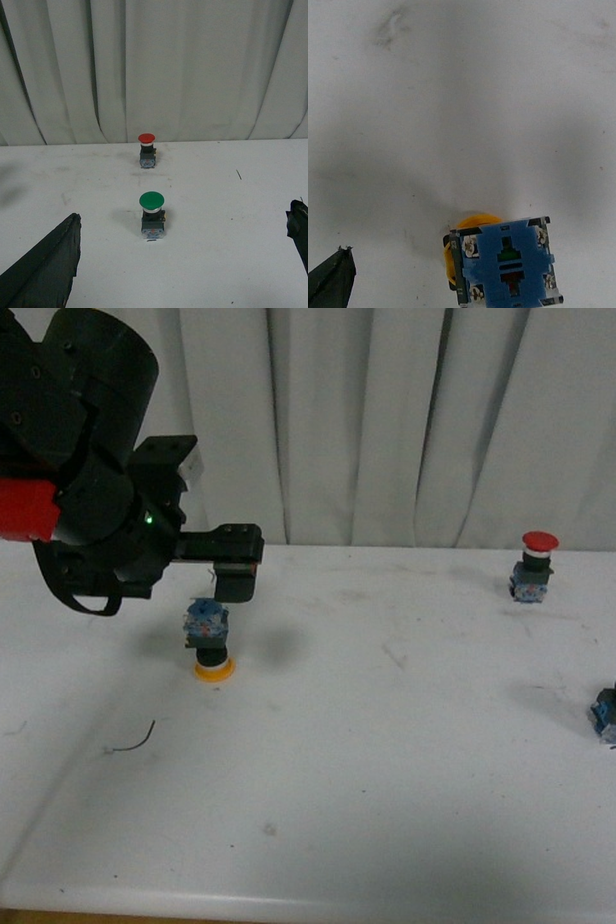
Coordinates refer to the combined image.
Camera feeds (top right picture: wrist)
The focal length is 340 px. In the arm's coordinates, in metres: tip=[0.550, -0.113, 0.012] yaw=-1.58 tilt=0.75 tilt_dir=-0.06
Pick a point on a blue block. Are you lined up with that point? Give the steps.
Blue block: at (509, 265)
Where the gripper would land, going straight down: (479, 253)
Gap right in the image: about 0.010 m
Gap up in the image: about -0.004 m
Image right, in the arm's axes = (cos(yaw), sin(yaw)) = (cos(-1.58), sin(-1.58)) = (-0.009, -1.000)
Image up, in the arm's axes = (-sin(yaw), cos(yaw)) = (1.000, -0.009)
Move = gap right * image right + gap up * image up = 0.010 * (-0.009, -1.000) + (-0.004) * (1.000, -0.009) = (-0.004, -0.010) m
New position = tip + move = (0.550, -0.113) + (-0.004, -0.010) = (0.546, -0.123) m
Length of the move = sqrt((-0.004)^2 + (-0.010)^2) = 0.011 m
Lined up (within 0.02 m)? 0.011 < 0.02, so yes
